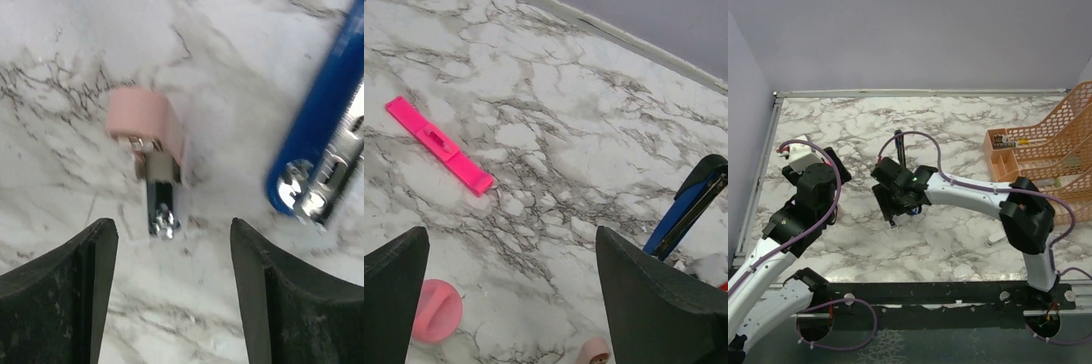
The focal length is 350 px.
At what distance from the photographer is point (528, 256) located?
39.8 centimetres

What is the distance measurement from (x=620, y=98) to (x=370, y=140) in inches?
14.06

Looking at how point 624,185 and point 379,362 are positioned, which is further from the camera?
point 624,185

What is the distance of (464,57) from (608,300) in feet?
1.452

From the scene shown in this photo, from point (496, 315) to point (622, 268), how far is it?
0.933ft

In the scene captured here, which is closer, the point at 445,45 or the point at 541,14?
the point at 445,45

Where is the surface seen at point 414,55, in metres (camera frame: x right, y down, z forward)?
(-0.176, -0.169, 0.466)

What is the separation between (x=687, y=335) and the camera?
0.219 feet

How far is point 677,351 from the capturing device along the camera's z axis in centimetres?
7.1

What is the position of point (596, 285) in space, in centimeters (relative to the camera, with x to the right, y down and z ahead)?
(5.8, 12.0, 40.8)

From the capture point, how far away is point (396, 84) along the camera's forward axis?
1.440 ft

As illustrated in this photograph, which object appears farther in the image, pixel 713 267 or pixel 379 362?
pixel 713 267

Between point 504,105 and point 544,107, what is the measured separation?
2.19 inches

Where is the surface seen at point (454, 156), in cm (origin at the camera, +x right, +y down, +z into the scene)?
(-10.8, -3.0, 41.2)

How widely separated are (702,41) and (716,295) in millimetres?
634

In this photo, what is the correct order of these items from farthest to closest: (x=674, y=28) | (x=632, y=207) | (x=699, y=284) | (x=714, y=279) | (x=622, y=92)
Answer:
(x=674, y=28), (x=622, y=92), (x=632, y=207), (x=714, y=279), (x=699, y=284)

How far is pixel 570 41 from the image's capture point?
1.858ft

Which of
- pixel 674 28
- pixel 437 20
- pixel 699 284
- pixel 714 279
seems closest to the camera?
pixel 699 284

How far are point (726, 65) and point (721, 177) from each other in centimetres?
39.5

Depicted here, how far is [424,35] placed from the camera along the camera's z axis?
0.485 metres

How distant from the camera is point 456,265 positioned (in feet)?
1.213

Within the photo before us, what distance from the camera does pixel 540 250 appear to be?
40.6 centimetres

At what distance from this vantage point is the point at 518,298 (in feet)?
1.230
